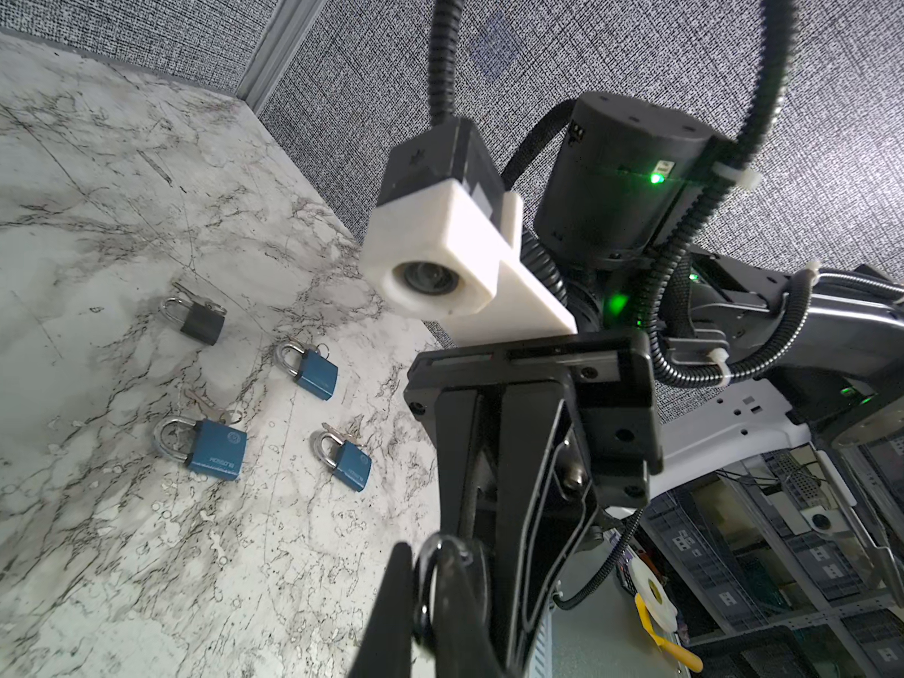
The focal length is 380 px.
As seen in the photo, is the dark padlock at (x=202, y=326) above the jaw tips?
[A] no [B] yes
[B] yes
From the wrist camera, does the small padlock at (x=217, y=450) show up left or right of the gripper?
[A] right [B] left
[B] left
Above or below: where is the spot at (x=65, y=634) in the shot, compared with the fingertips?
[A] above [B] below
[B] below
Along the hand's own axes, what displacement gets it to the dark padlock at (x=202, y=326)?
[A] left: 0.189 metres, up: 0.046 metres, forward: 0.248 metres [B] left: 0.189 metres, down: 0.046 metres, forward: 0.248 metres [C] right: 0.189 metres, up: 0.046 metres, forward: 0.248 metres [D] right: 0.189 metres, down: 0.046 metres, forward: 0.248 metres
[B] left: 0.189 metres, down: 0.046 metres, forward: 0.248 metres
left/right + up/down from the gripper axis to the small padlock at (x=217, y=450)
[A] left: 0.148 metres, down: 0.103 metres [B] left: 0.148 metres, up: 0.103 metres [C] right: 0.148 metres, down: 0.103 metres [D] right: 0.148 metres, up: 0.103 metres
[A] left: 0.148 metres, down: 0.103 metres
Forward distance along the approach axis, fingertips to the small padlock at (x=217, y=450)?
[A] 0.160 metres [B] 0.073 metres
[A] 0.160 metres
